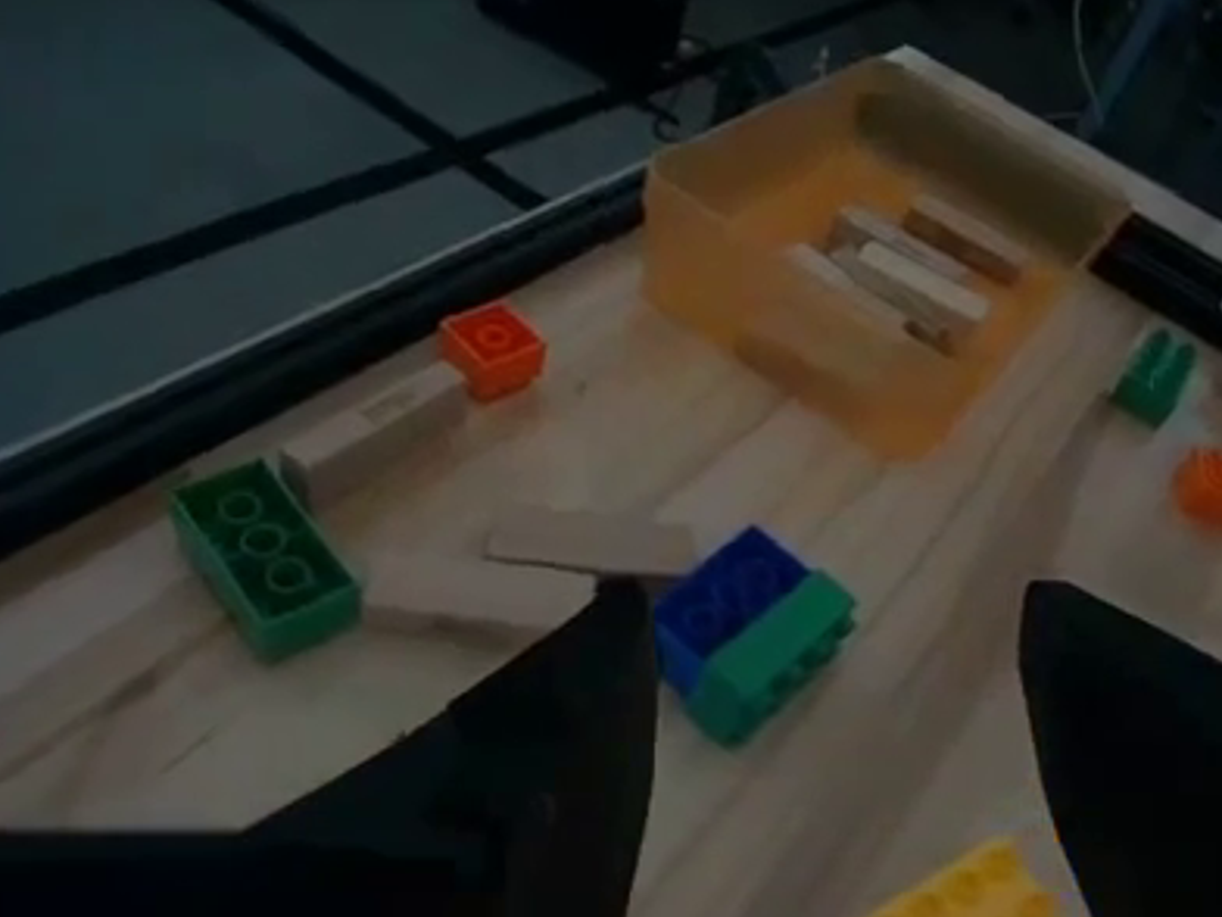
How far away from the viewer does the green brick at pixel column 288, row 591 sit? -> approximately 31.0cm
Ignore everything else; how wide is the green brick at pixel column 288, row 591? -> approximately 3.6cm
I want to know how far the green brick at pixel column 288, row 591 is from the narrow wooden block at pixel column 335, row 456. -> approximately 5.7cm
